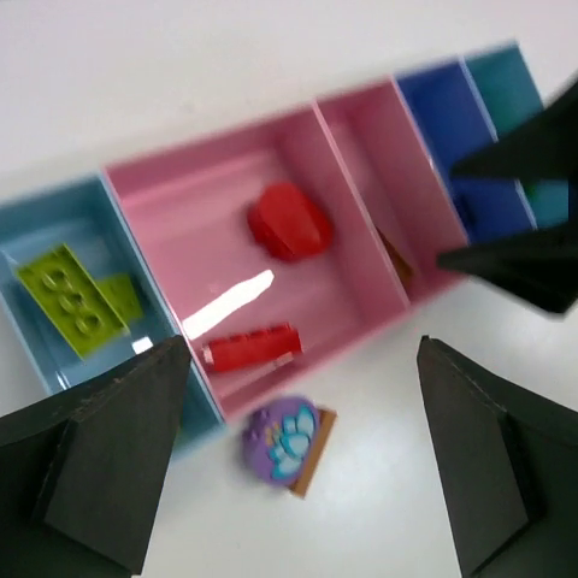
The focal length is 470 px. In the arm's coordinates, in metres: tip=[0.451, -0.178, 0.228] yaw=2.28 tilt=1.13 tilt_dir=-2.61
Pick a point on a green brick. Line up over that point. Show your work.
Green brick: at (71, 300)
Spot straight below the gripper: (214, 376)
Gap right in the image ≈ -0.088 m
Gap up in the image ≈ 0.041 m
Image right, in the arm's axes = (cos(yaw), sin(yaw)) = (cos(2.28), sin(2.28)) = (-0.651, 0.759)
Image up, in the arm's axes = (-sin(yaw), cos(yaw)) = (-0.759, -0.651)
Move = gap right × image right + gap up × image up = -0.088 × (-0.651, 0.759) + 0.041 × (-0.759, -0.651) = (0.026, -0.093) m
Goal = tip + move = (0.451, -0.178) + (0.026, -0.093) = (0.477, -0.271) m
Distance to move = √(0.026² + (-0.093)²) = 0.097 m
Lined up already (within 0.02 m)? 0.097 ≥ 0.02, so no
